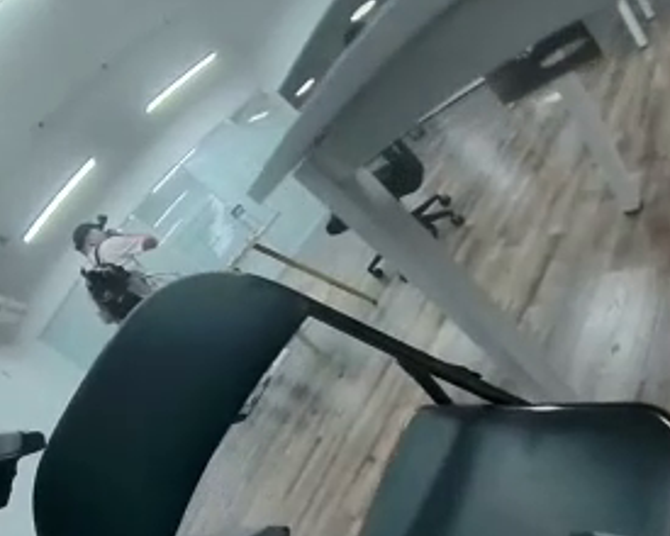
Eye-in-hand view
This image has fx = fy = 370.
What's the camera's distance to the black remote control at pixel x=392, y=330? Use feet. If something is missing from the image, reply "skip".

skip

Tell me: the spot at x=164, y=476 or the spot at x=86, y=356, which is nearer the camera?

the spot at x=164, y=476

